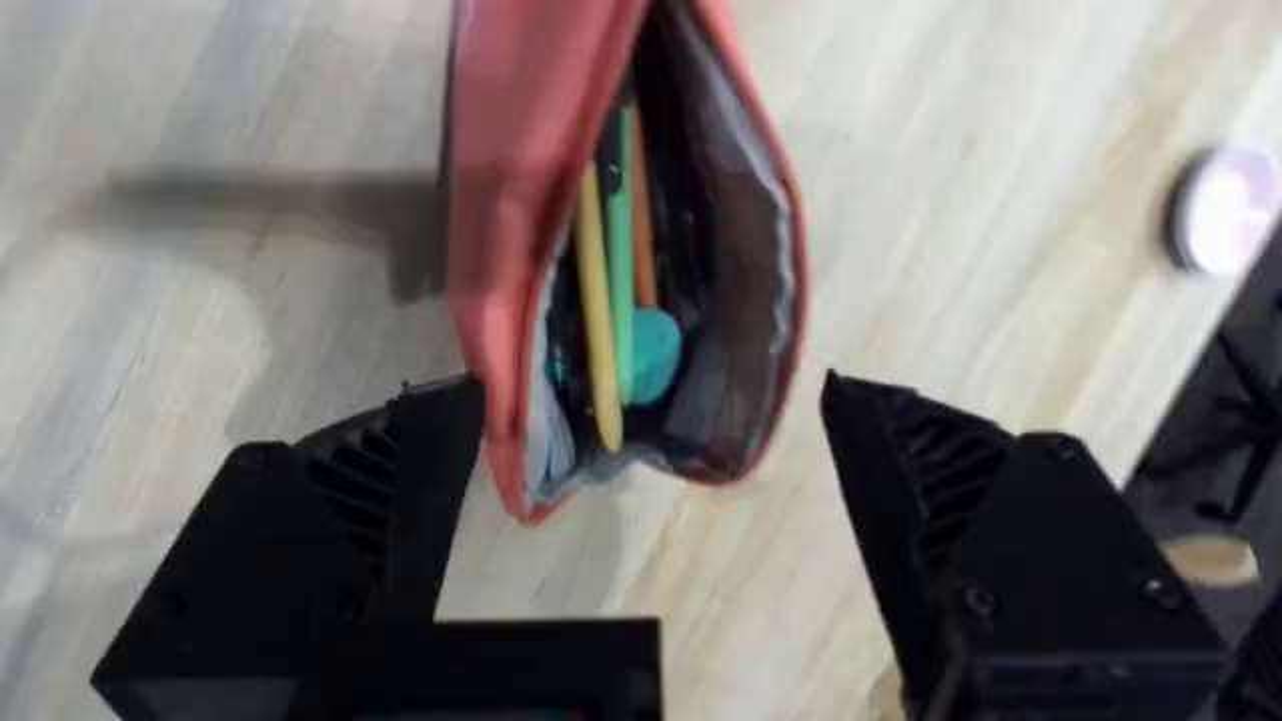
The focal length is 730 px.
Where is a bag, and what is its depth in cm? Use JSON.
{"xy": [549, 53], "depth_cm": 21.4}
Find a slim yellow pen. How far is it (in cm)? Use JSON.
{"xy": [589, 239], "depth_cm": 26.0}
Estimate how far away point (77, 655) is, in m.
0.28
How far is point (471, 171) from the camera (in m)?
0.24
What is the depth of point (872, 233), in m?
0.36
